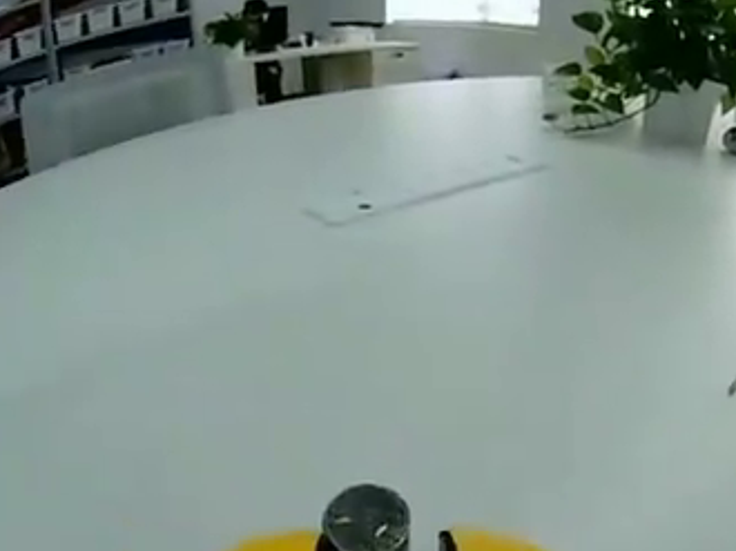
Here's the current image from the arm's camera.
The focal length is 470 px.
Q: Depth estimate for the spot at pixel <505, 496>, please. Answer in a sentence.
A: The distance from the camera to the spot at pixel <505, 496> is 6.4 inches.
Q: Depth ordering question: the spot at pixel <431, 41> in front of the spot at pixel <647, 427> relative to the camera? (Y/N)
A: N
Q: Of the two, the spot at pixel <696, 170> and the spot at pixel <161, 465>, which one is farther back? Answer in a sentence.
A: Looking at the spot at pixel <696, 170> and the spot at pixel <161, 465>, the one further back is the spot at pixel <696, 170>.
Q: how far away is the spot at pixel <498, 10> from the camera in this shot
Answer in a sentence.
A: In camera coordinates, the spot at pixel <498, 10> has a depth of 110.9 inches.
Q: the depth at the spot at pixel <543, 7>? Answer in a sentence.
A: In camera coordinates, the spot at pixel <543, 7> has a depth of 96.2 inches.
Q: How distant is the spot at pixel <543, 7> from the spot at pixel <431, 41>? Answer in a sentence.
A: The segment joining the spot at pixel <431, 41> and the spot at pixel <543, 7> has a length of 43.8 inches.
